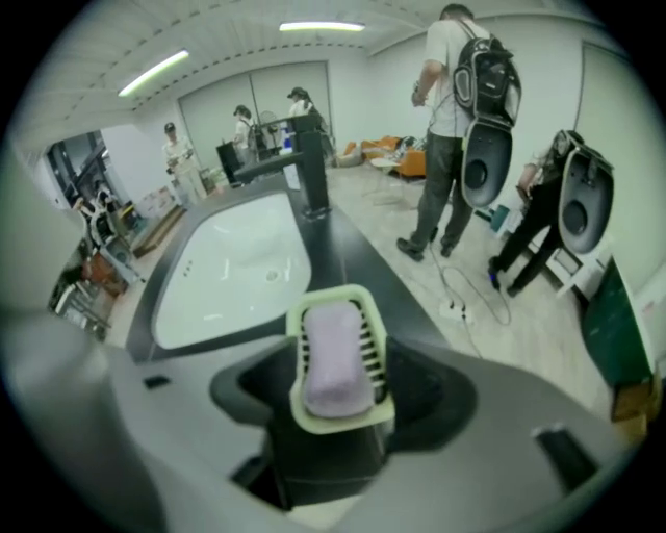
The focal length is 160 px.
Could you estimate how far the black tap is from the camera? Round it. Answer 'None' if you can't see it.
Maybe 25 centimeters.

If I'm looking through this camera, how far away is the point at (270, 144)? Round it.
I'd say 301 centimeters.

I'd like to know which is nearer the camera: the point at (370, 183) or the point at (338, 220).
The point at (338, 220) is in front.

